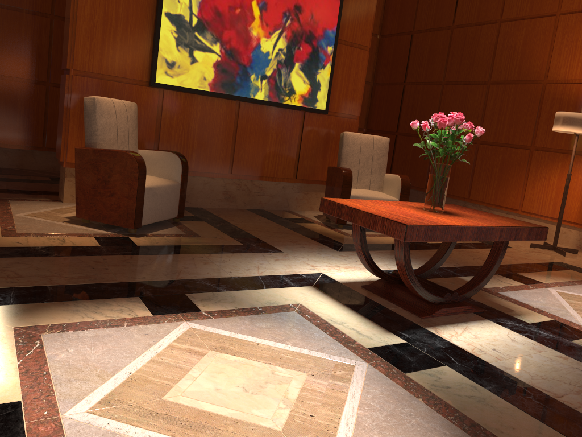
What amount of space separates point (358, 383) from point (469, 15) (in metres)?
6.50

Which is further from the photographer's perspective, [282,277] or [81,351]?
[282,277]

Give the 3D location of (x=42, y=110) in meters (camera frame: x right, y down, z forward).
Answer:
(-3.05, -1.08, 6.19)

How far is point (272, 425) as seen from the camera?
5.11ft

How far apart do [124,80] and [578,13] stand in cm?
505

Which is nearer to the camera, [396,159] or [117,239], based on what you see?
[117,239]

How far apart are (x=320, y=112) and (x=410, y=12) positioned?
3.55 metres

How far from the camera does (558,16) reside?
598 centimetres

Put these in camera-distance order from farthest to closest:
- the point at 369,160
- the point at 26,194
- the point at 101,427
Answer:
the point at 369,160
the point at 26,194
the point at 101,427

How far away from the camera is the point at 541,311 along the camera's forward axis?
10.3 feet

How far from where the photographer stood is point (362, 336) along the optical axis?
2.36 meters

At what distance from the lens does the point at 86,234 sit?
139 inches

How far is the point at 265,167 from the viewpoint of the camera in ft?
17.8

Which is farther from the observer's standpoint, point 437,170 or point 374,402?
point 437,170

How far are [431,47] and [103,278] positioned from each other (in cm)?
646

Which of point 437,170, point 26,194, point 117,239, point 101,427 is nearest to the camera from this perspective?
point 101,427

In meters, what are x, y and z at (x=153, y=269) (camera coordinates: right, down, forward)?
(-0.80, 0.41, 2.94)

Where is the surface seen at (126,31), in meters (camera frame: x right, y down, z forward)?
(-1.46, -1.48, 4.47)

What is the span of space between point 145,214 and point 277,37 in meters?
2.44

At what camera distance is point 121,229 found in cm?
380

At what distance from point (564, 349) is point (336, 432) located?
1.56 metres

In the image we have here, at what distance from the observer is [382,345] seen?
2279 millimetres

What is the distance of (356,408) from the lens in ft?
5.64
